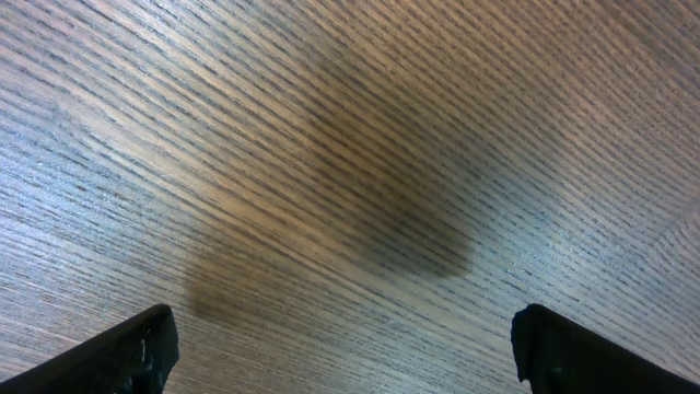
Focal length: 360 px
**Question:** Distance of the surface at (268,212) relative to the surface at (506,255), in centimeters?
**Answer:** 7.4 cm

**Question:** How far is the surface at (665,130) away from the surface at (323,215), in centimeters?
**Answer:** 10.2 cm

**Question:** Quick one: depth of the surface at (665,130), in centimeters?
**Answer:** 10.2 cm

